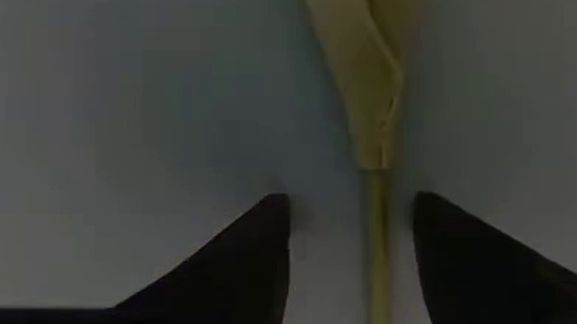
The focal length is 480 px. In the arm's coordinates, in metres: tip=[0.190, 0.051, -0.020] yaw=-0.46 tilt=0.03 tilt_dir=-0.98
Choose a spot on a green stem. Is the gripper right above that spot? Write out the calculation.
Green stem: pixel (378, 289)
Where the gripper would land: (355, 208)
Offset right in the image ≈ 0.004 m
Offset up in the image ≈ -0.016 m
Image right, in the arm's axes = (cos(yaw), sin(yaw)) = (cos(-0.46), sin(-0.46)) = (0.896, -0.444)
Image up, in the arm's axes = (-sin(yaw), cos(yaw)) = (0.444, 0.896)
Move = offset right × image right + offset up × image up = 0.004 × (0.896, -0.444) + (-0.016) × (0.444, 0.896) = (-0.004, -0.016) m
Goal = tip + move = (0.190, 0.051) + (-0.004, -0.016) = (0.186, 0.035) m
Length of the move = √((-0.004)² + (-0.016)²) = 0.016 m
Lined up (within 0.02 m)? 0.016 < 0.02, so yes
